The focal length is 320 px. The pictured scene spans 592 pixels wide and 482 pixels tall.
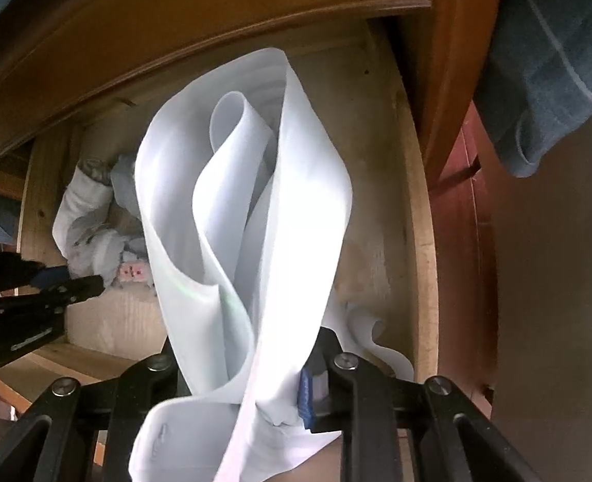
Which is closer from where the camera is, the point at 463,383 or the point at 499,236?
the point at 499,236

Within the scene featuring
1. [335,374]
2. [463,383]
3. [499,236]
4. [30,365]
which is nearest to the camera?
[335,374]

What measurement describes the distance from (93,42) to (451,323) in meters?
0.49

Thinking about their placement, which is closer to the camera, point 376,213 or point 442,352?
point 376,213

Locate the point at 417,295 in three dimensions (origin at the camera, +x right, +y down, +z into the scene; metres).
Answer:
(0.058, 0.026, 0.142)

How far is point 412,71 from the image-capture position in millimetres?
155

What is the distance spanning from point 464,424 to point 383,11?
0.439ft

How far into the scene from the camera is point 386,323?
202 millimetres

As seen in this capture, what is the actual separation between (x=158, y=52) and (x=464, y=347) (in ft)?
1.60

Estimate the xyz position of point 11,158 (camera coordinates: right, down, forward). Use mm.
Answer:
(-298, -84, 224)

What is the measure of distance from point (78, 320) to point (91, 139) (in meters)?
0.21

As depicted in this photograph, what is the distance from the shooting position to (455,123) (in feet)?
0.56

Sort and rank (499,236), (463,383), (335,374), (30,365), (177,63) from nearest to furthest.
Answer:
(335,374) → (177,63) → (30,365) → (499,236) → (463,383)

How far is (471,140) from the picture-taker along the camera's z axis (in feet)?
1.40

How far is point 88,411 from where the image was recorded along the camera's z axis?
0.187 feet

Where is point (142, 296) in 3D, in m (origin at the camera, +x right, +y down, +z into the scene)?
(-0.133, 0.051, 0.253)

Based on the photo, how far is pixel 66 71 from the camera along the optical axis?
9.7cm

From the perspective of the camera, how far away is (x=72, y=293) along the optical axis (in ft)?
0.57

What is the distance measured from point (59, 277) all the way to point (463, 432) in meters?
0.25

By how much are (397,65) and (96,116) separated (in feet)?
1.07

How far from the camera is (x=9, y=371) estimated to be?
0.521 feet

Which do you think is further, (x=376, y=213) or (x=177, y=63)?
(x=376, y=213)

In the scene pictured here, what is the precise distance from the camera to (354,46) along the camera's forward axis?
0.23m
